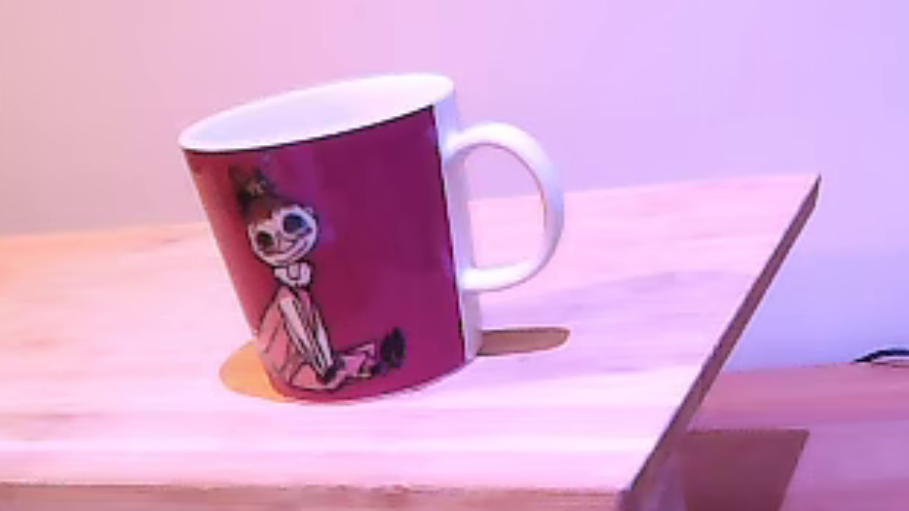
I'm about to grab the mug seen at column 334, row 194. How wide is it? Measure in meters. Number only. 0.101
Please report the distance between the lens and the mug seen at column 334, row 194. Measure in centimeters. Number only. 37.4
